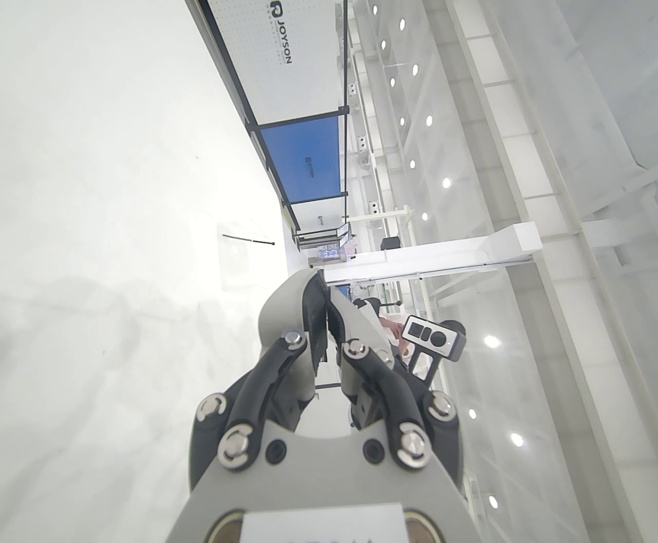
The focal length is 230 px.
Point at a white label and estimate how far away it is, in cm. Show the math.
Position in the image: (360, 523)
Edge pixels: (243, 523), (404, 523)
Apparent size = 404 - 243 = 161 px
Real size ≈ 3.4 cm
Depth = focal length · real size / apparent size = 230 · 3.4 / 161 = 4.9 cm
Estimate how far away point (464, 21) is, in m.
3.698
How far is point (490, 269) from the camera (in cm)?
320.5
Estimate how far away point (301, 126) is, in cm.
193.4
